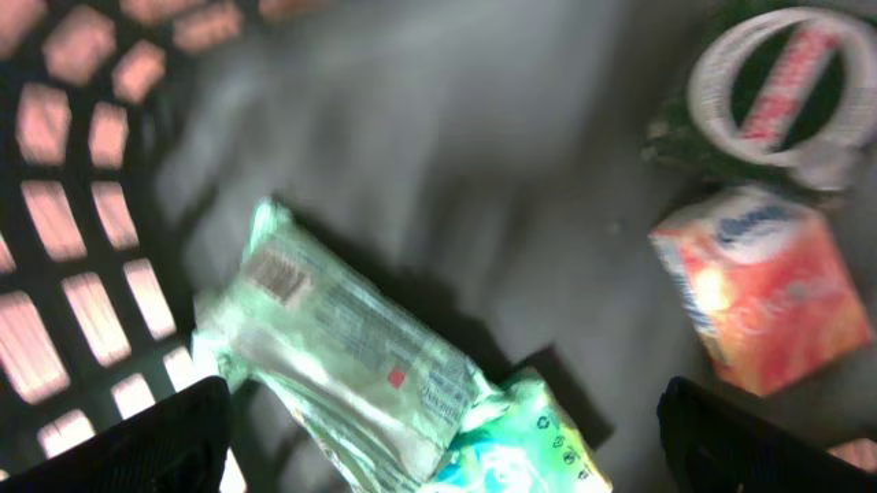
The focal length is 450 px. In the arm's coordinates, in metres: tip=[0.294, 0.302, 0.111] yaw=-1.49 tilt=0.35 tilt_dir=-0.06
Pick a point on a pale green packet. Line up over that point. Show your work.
Pale green packet: pixel (344, 343)
Where the gripper would land: (427, 302)
Offset right in the picture: about -0.031 m
Offset up in the picture: about -0.008 m
Picture right, in the arm's axes = (cos(yaw), sin(yaw)) = (cos(-1.49), sin(-1.49)) = (0.081, -0.997)
Picture up, in the arm's axes = (-sin(yaw), cos(yaw)) = (0.997, 0.081)
Move = offset right * picture right + offset up * picture up = -0.031 * (0.081, -0.997) + (-0.008) * (0.997, 0.081) = (-0.010, 0.030) m
New position = tip + move = (0.294, 0.302) + (-0.010, 0.030) = (0.284, 0.332) m
Distance to move = sqrt((-0.010)^2 + 0.030^2) = 0.032 m
Lined up to begin with (within 0.02 m)? 0.032 >= 0.02, so no
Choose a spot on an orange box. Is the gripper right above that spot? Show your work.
Orange box: pixel (761, 296)
Where the gripper would land: (427, 302)
Offset right in the picture: about 0.121 m
Offset up in the picture: about 0.010 m
Picture right, in the arm's axes = (cos(yaw), sin(yaw)) = (cos(-1.49), sin(-1.49)) = (0.081, -0.997)
Picture up, in the arm's axes = (-sin(yaw), cos(yaw)) = (0.997, 0.081)
Move = offset right * picture right + offset up * picture up = 0.121 * (0.081, -0.997) + 0.010 * (0.997, 0.081) = (0.020, -0.120) m
New position = tip + move = (0.294, 0.302) + (0.020, -0.120) = (0.314, 0.182) m
Distance to move = sqrt(0.020^2 + (-0.120)^2) = 0.122 m
Lined up (within 0.02 m)? 0.122 >= 0.02, so no
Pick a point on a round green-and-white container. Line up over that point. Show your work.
Round green-and-white container: pixel (783, 89)
Where the gripper would land: (427, 302)
Offset right in the picture: about 0.119 m
Offset up in the picture: about 0.083 m
Picture right, in the arm's axes = (cos(yaw), sin(yaw)) = (cos(-1.49), sin(-1.49)) = (0.081, -0.997)
Picture up, in the arm's axes = (-sin(yaw), cos(yaw)) = (0.997, 0.081)
Move = offset right * picture right + offset up * picture up = 0.119 * (0.081, -0.997) + 0.083 * (0.997, 0.081) = (0.092, -0.112) m
New position = tip + move = (0.294, 0.302) + (0.092, -0.112) = (0.386, 0.190) m
Distance to move = sqrt(0.092^2 + (-0.112)^2) = 0.145 m
Lined up to begin with (within 0.02 m)? 0.145 >= 0.02, so no
